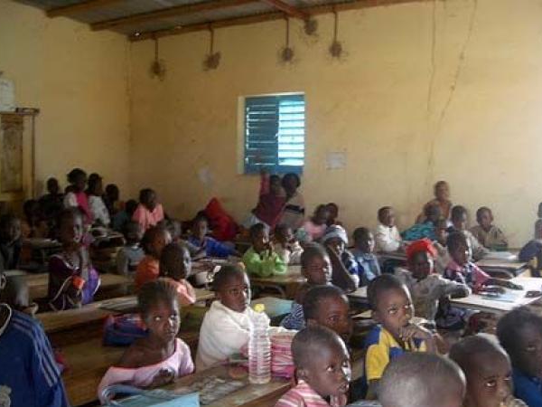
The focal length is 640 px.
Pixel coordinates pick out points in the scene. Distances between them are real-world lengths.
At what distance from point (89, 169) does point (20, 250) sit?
133 inches

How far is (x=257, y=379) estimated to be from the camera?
251 cm

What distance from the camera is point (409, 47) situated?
25.2 ft

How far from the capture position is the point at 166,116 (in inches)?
387

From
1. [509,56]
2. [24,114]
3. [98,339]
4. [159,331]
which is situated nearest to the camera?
[159,331]

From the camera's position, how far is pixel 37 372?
75.3 inches

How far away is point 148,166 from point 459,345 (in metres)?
8.36

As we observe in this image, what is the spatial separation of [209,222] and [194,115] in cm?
185

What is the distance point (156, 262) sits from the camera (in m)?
4.41

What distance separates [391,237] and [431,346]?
4321mm

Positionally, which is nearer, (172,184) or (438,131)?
(438,131)

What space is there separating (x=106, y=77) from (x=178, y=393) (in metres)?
8.19

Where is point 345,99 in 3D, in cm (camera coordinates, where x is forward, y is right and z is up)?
(816, 95, 133)

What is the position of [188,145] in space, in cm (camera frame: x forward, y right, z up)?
(964, -124, 87)

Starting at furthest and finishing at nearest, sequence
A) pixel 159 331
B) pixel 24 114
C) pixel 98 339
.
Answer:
pixel 24 114 > pixel 98 339 > pixel 159 331

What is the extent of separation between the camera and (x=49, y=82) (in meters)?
8.91

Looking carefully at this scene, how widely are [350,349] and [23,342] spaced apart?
176cm

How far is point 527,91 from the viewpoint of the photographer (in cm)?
700

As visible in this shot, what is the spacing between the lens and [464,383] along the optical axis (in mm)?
1739

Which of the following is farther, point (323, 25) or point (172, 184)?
point (172, 184)

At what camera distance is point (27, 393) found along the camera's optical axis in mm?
1921

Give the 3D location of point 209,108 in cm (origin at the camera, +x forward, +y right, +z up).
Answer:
(939, -90, 139)

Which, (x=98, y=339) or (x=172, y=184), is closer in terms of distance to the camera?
(x=98, y=339)
